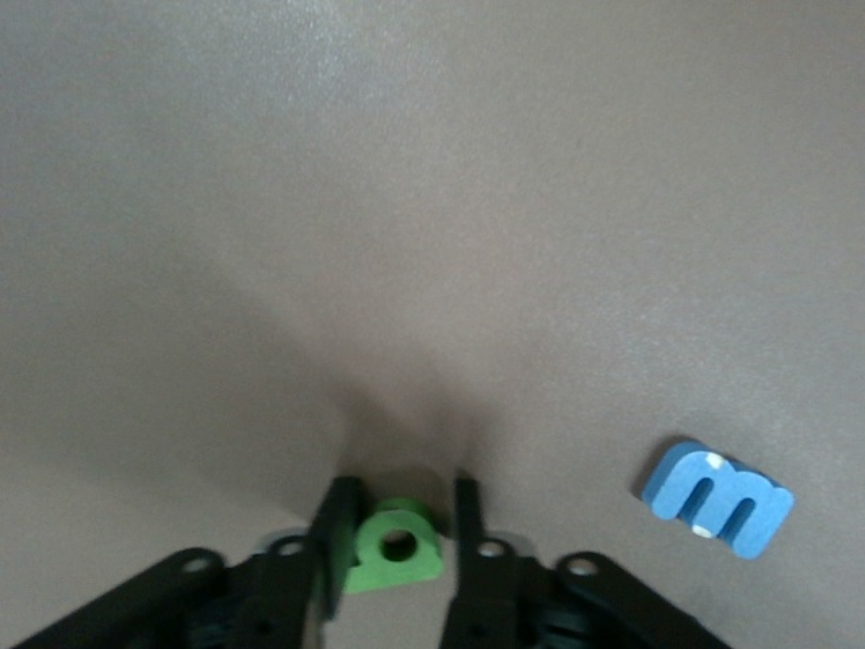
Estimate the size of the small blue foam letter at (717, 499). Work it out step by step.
Real size ≈ 3.8 cm
Edge pixels: (656, 468), (776, 530)
Apparent size = √((776 - 656)² + (530 - 468)²) = 135 px
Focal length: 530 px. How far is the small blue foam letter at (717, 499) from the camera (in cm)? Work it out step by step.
Depth = focal length · real size / apparent size = 530 · 3.8 / 135 = 14.9 cm
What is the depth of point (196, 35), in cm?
13.5
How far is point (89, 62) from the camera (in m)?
0.136
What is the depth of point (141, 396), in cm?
15.2
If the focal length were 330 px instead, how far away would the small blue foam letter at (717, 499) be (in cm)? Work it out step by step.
Depth = focal length · real size / apparent size = 330 · 3.8 / 135 = 9.3 cm
